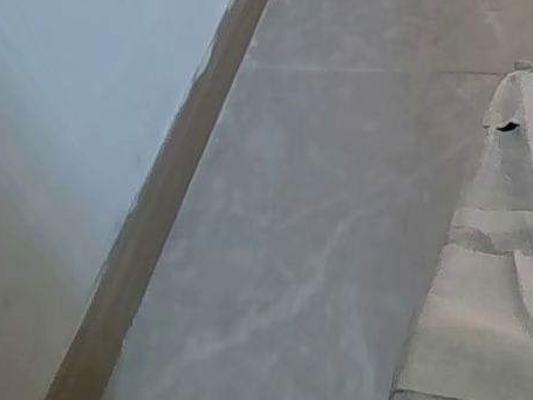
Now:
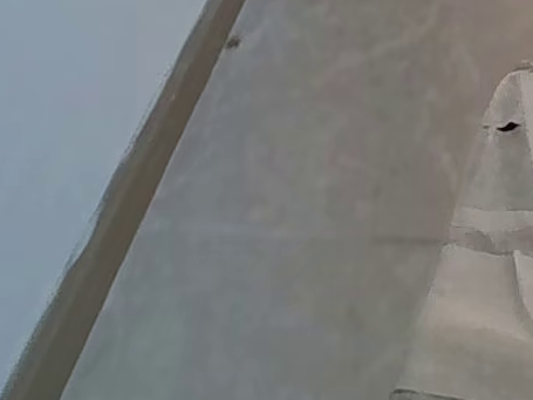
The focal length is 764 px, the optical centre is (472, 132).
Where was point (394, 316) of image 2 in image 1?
[456, 122]
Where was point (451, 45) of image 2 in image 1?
out of view
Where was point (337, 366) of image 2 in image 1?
[413, 155]
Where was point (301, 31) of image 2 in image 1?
out of view
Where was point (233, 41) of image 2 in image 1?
out of view
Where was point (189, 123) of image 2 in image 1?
out of view
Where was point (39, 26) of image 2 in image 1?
out of view
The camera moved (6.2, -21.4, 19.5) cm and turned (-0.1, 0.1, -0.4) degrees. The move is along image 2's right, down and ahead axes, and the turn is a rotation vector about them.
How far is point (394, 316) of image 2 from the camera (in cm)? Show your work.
Match in image 1: (456, 122)
Lens distortion: small
With the camera's turn undone = (456, 122) rotated by (0.1, -0.1, 0.4) degrees = (455, 121)
Parallax in y = 121 - 316 = -195 px
Pixels from centre = 121 - 132 = -11 px
Depth = (focal length * move down - pixels from centre * move ahead) / parallax = (764 * (-21.4) - (-11) * 19.5) / (-195) = (-16349.6 - (-214.5)) / (-195) = -16135.1 / (-195) = 82.7 cm
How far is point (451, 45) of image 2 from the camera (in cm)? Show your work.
Match in image 1: out of view, so can't triangulate
Depth by eye: about 113.2 cm
